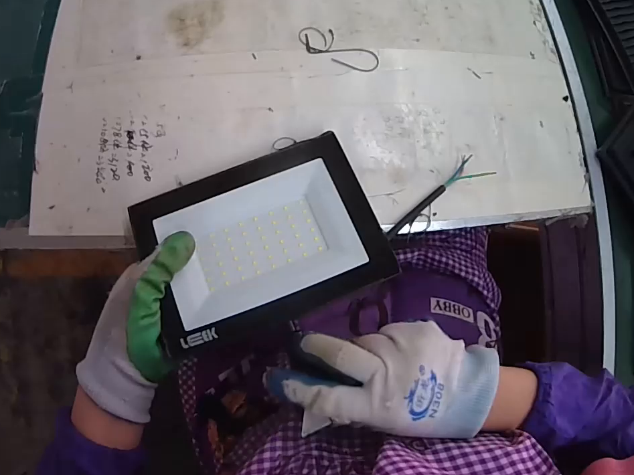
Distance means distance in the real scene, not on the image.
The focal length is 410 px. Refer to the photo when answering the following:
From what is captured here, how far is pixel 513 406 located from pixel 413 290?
0.693 ft

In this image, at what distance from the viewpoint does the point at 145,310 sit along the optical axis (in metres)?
0.269

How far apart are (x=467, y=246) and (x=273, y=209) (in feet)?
0.941

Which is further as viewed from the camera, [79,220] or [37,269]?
[37,269]

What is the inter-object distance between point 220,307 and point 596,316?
41.8 cm

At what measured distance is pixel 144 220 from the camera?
1.011ft

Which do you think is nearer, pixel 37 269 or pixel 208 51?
pixel 208 51

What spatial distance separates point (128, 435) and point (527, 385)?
307 mm

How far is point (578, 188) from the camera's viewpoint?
14.83 inches

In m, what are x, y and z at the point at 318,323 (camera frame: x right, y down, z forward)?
(0.002, 0.097, 0.459)

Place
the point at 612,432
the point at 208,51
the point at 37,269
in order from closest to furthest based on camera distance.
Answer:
1. the point at 612,432
2. the point at 208,51
3. the point at 37,269

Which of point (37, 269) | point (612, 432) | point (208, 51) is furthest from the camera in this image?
point (37, 269)

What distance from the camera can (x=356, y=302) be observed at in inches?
18.45

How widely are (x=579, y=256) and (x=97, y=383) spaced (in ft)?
1.683

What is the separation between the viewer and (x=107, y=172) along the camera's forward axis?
33.3 cm

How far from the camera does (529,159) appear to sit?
0.373 m

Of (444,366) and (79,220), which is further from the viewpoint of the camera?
(79,220)

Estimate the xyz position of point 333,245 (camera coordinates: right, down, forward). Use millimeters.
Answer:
(13, 7, 323)

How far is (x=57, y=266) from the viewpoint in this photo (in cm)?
101.3

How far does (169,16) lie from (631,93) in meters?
0.564

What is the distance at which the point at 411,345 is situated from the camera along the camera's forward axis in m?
0.256

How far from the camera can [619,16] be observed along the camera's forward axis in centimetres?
37.8

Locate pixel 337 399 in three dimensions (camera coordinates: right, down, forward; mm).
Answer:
(13, 100, 240)
